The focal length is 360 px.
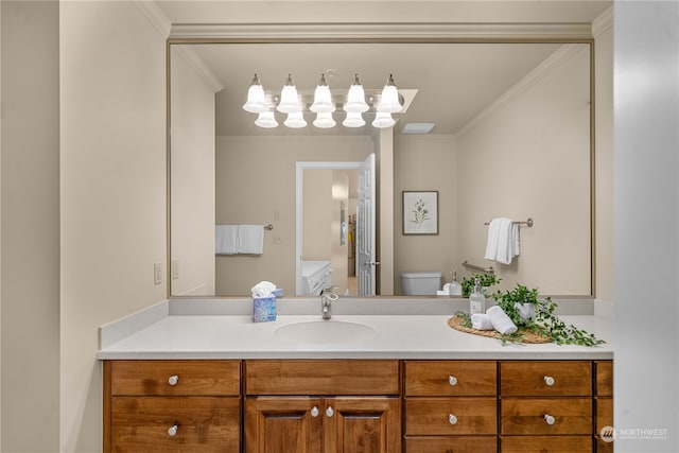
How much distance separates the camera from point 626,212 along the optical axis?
0.28 m

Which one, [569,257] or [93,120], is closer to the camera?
[93,120]

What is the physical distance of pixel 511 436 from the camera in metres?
1.34

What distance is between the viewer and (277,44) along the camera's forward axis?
190cm

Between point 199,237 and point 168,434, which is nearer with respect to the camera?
point 168,434

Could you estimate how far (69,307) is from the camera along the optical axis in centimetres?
118

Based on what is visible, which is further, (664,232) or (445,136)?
(445,136)

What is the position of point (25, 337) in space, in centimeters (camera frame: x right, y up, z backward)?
(-98, -35, -114)

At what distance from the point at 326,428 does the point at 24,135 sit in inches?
55.3

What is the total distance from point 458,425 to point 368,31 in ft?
6.08

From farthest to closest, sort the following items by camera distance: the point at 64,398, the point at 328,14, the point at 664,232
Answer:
1. the point at 328,14
2. the point at 64,398
3. the point at 664,232

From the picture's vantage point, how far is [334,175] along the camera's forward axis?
1.96m

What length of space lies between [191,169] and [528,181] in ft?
5.89

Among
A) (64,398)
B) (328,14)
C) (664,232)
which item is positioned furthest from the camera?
(328,14)

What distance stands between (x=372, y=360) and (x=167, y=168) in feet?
4.62

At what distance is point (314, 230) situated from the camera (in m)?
1.97

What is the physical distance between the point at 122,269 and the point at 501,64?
2.08 metres

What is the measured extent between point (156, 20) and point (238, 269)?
4.25 ft

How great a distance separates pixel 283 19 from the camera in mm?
1855

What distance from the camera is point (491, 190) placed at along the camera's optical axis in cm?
194

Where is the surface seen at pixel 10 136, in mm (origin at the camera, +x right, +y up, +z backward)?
(-1026, 281, -1134)

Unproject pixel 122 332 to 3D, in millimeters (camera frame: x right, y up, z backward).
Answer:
(-876, -429, -1470)

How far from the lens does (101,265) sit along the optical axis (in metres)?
1.33
